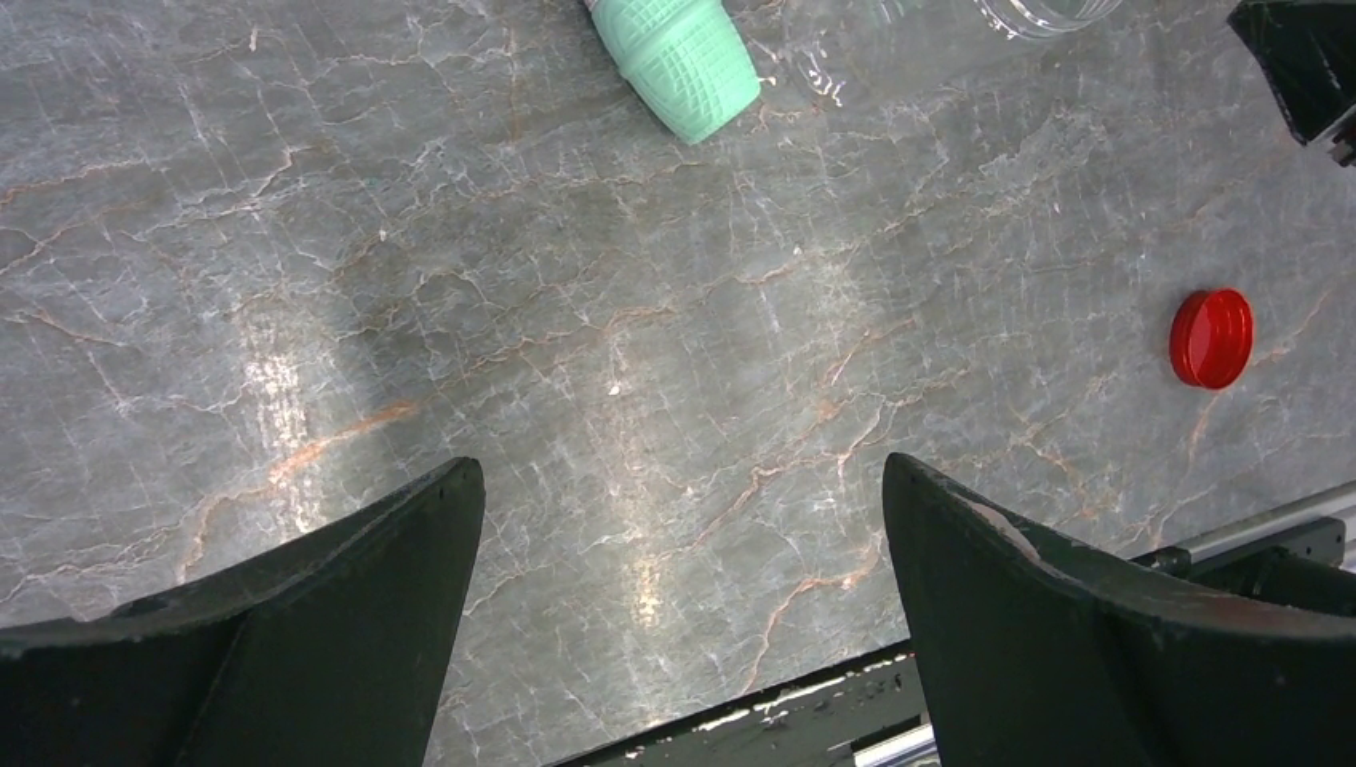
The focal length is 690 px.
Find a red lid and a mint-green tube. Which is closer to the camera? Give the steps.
Red lid: at (1212, 326), depth ≈ 43.5 cm
Mint-green tube: at (670, 39), depth ≈ 24.0 cm
Comparison: 24.0 < 43.5
Closer to the camera: mint-green tube
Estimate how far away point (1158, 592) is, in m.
0.075
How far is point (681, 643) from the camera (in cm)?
32.0
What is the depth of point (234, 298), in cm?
23.4
